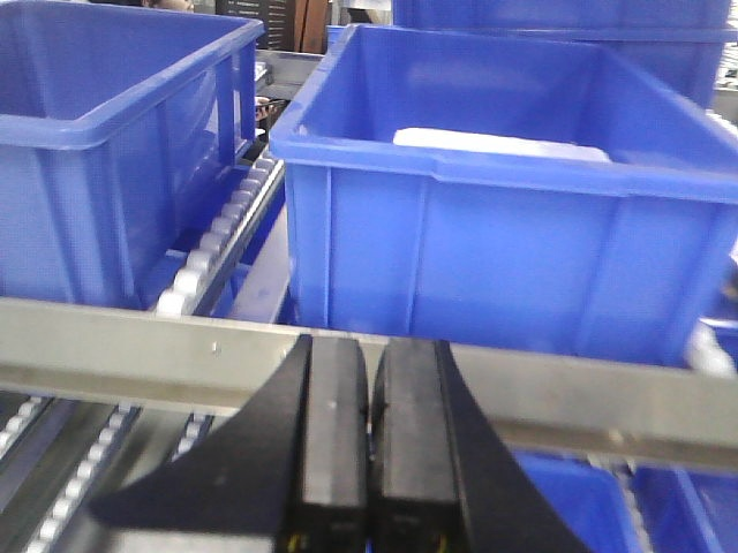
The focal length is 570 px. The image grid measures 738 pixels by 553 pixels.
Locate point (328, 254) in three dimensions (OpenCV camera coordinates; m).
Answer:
(-0.021, 0.002, 0.430)

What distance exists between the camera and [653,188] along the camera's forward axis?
36.5 cm

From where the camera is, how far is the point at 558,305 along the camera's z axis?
1.427ft

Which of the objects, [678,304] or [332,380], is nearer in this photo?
[332,380]

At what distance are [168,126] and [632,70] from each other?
19.83 inches

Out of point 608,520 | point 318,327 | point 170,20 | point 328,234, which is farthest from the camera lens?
point 608,520

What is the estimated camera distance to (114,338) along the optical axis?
486mm

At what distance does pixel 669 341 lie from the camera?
44.3cm

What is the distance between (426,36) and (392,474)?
0.77 metres

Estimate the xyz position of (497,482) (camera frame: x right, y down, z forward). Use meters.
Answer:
(0.019, 0.031, 0.076)

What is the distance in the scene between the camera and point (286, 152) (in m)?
0.37

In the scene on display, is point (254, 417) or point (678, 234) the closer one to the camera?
point (254, 417)

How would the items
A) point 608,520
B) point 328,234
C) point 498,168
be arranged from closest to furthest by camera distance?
point 498,168 < point 328,234 < point 608,520

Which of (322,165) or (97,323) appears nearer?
(322,165)

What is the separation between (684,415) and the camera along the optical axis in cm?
44.2

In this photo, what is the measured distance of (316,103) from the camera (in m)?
0.48

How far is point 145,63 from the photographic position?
0.78 metres

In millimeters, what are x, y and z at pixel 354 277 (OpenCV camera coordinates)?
(-1, 20, 443)

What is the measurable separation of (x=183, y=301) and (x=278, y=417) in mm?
436

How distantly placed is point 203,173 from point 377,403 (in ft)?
1.89

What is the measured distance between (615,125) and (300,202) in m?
0.44

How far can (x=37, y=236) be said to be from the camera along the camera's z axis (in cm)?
42.8

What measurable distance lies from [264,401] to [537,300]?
1.234 feet
